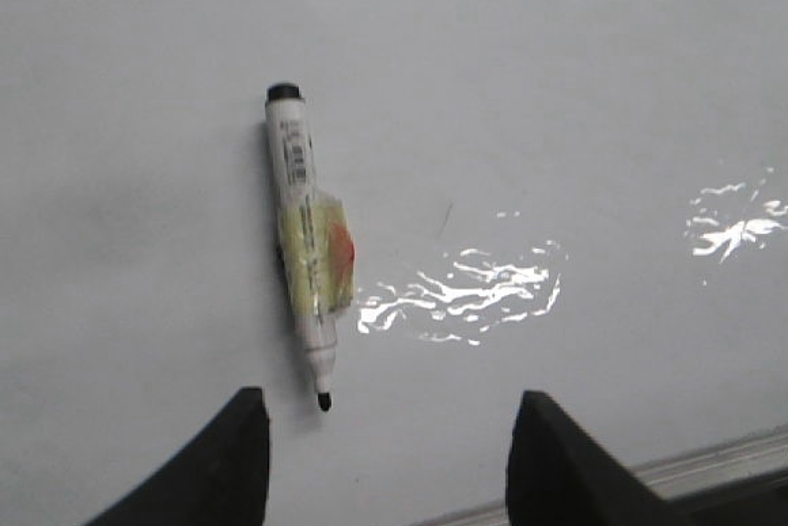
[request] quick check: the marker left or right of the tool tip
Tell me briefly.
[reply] Left!
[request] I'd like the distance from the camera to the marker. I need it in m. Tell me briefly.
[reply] Depth: 0.24 meters.
